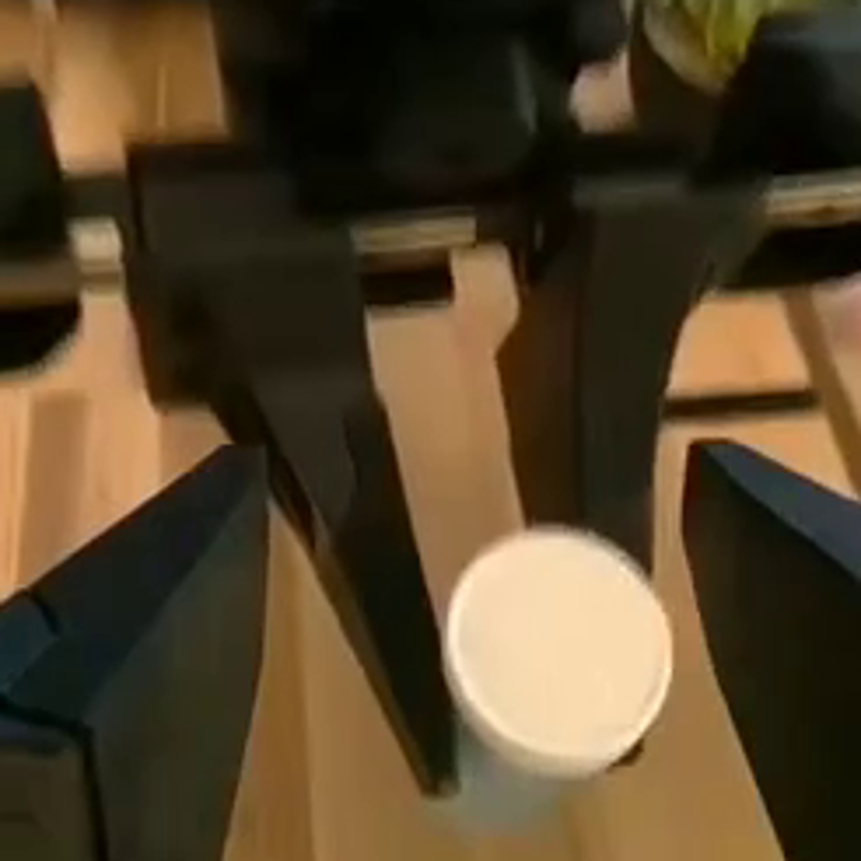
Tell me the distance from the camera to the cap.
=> 13.2 cm
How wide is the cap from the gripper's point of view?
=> 2.7 cm
